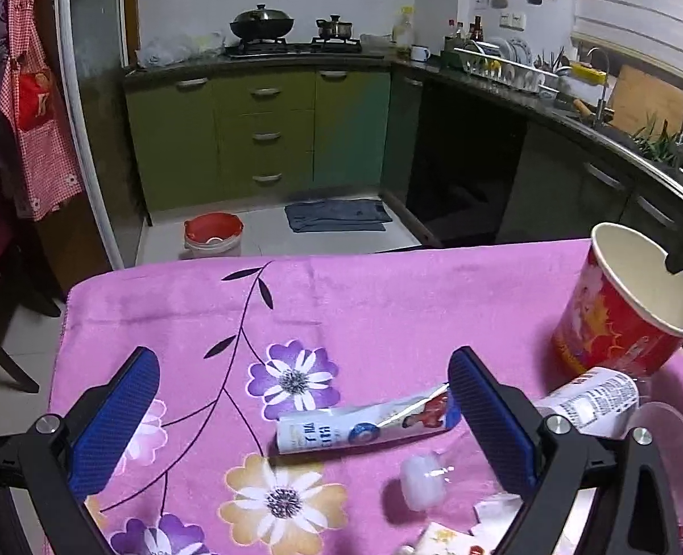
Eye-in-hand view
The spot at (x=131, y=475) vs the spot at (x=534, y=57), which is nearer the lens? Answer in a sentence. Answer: Of the spot at (x=131, y=475) and the spot at (x=534, y=57), the lower depth value goes to the spot at (x=131, y=475).
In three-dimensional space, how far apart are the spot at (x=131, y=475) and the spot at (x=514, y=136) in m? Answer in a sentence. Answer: Measured in 3D, the distance from the spot at (x=131, y=475) to the spot at (x=514, y=136) is 1.21 m.
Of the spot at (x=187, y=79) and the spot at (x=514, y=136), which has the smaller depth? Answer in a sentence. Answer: Comparing the spot at (x=187, y=79) with the spot at (x=514, y=136), the nearer to the camera is the spot at (x=514, y=136).
